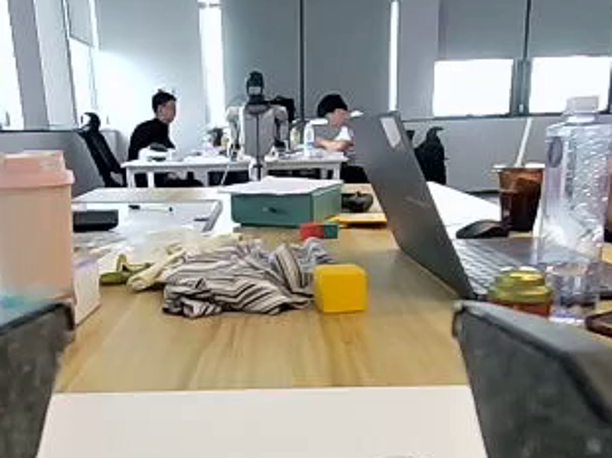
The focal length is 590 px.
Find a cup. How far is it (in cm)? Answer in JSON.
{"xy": [24, 186], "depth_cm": 50.1}
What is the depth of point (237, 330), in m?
0.55
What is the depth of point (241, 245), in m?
0.72
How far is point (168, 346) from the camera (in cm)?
50.8
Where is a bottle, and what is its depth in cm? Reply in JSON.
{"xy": [569, 224], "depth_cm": 52.0}
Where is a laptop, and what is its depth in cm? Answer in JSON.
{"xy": [455, 263], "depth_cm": 61.1}
